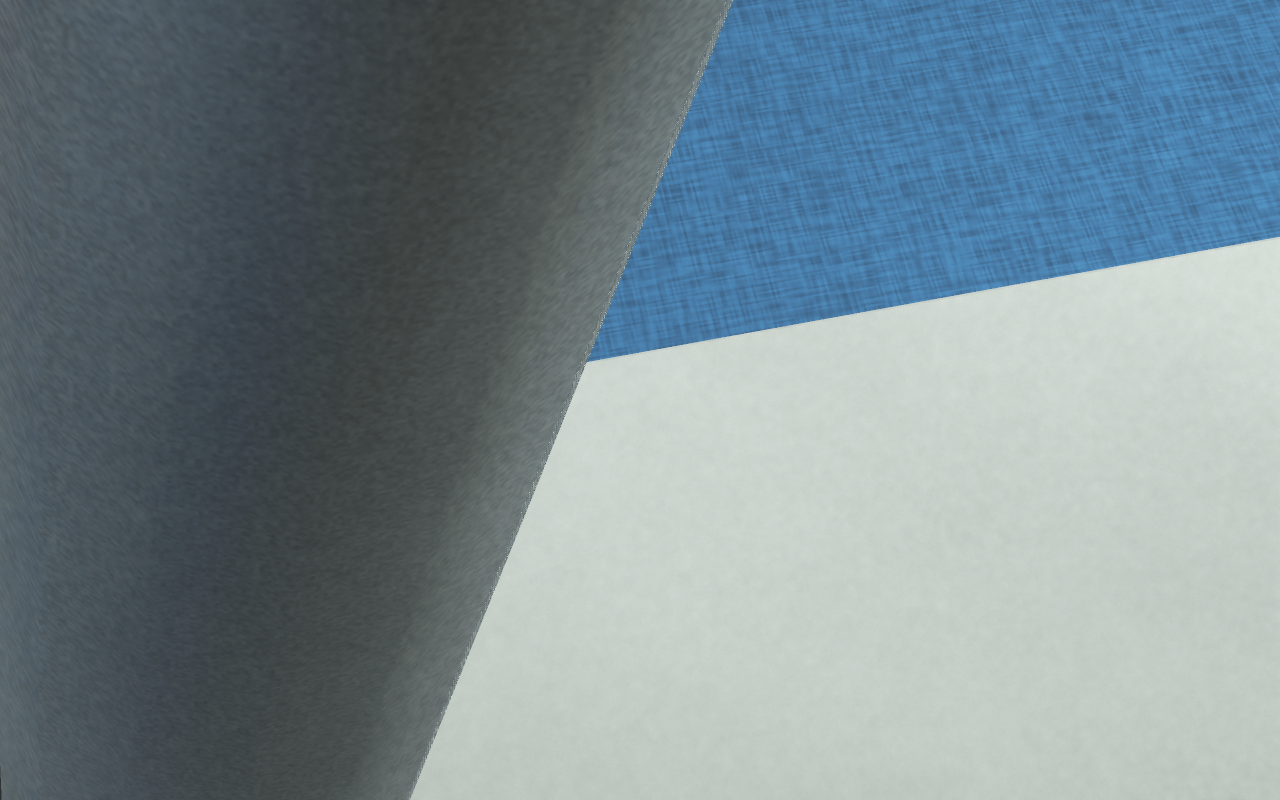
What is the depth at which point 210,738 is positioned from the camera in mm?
257

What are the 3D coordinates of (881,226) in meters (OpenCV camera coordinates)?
(0.215, -0.155, 1.796)

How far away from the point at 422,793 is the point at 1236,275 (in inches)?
12.14

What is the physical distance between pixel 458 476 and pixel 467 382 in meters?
0.02

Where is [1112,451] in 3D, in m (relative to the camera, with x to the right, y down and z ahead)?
(0.145, 0.016, 0.620)

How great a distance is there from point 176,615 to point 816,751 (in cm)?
36.5

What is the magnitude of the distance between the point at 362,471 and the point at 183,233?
40 millimetres

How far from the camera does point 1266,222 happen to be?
1797mm

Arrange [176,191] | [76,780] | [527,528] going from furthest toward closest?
[527,528]
[76,780]
[176,191]

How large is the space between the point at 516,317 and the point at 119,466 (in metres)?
0.05

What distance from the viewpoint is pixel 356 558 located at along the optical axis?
0.722ft

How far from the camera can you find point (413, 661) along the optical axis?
255 mm

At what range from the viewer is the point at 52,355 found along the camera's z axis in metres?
0.20

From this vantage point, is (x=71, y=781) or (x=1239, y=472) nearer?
(x=71, y=781)

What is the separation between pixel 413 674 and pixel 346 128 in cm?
11.7

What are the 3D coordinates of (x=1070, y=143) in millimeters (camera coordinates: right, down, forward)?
(394, -234, 1843)

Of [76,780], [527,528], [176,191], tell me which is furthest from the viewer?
[527,528]

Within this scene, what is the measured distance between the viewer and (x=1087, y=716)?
22.70 inches

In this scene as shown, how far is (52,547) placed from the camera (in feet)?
0.76

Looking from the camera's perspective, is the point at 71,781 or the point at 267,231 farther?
the point at 71,781

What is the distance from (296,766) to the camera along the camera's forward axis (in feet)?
0.88

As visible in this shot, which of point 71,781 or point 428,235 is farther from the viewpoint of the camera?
point 71,781

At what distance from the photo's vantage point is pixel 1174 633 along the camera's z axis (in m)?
0.59
